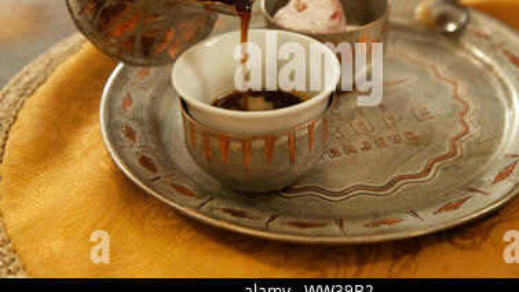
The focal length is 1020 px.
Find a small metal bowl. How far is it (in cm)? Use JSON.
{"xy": [355, 11], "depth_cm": 53.0}
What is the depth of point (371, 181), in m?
0.441
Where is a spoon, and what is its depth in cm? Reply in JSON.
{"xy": [449, 6], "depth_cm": 55.3}
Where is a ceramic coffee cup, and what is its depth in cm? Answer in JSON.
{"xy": [263, 130], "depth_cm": 40.4}
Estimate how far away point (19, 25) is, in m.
0.546
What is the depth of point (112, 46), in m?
0.442
